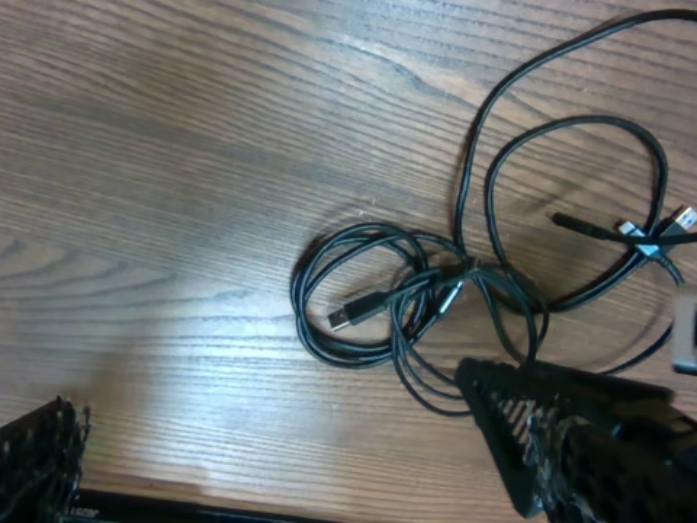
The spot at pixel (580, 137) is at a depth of 29.9 cm.
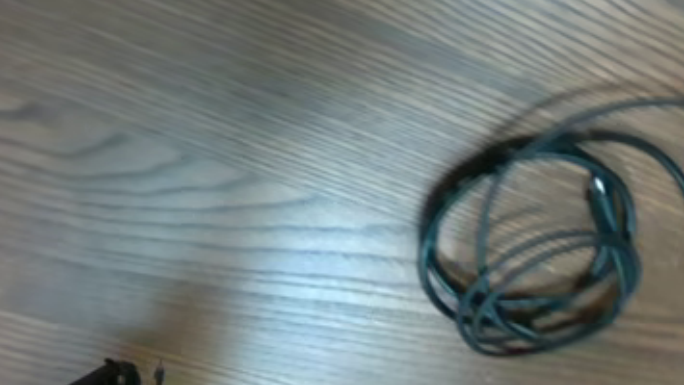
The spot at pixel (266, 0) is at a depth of 27.1 cm.
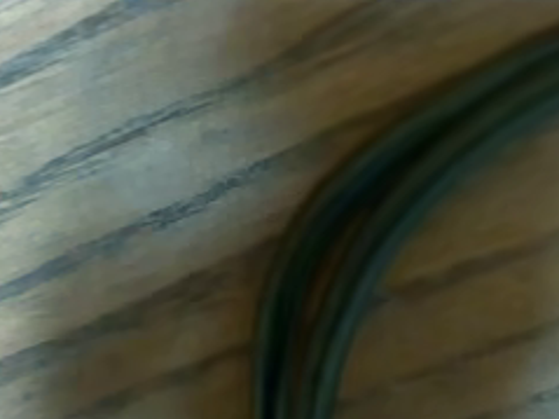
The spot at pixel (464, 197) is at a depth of 8.3 cm.
